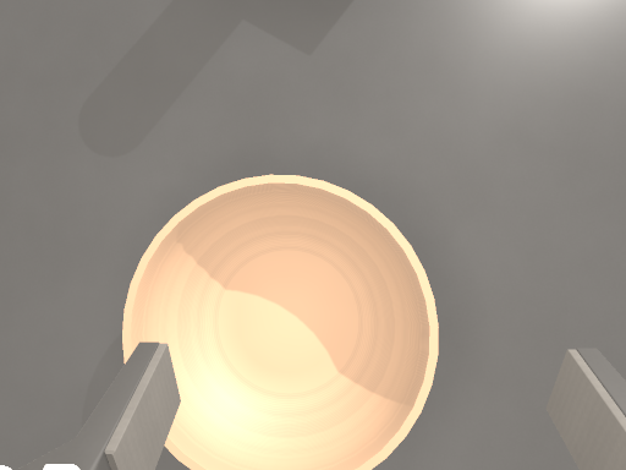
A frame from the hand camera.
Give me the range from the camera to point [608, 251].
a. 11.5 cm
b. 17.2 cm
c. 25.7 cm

b

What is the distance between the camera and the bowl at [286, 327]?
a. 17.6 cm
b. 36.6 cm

a

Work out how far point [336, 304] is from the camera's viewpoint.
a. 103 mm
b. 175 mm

b

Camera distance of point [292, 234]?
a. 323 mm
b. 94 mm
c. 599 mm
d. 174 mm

d

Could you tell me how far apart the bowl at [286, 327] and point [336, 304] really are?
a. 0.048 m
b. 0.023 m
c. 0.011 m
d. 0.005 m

b

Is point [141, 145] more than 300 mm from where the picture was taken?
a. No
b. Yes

a

